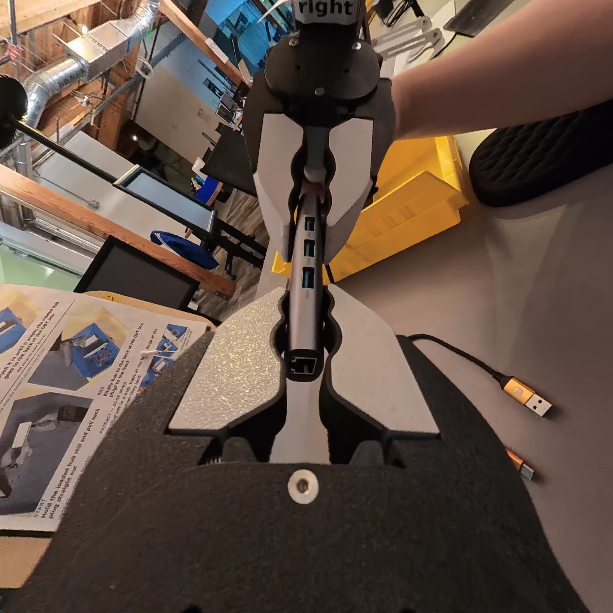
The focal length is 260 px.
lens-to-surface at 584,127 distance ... 243 millimetres
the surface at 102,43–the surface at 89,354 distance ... 5593 millimetres
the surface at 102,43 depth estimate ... 3617 millimetres
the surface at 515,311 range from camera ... 239 millimetres
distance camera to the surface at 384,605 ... 37 millimetres
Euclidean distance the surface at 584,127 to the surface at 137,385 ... 596 millimetres
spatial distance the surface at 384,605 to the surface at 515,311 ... 275 millimetres
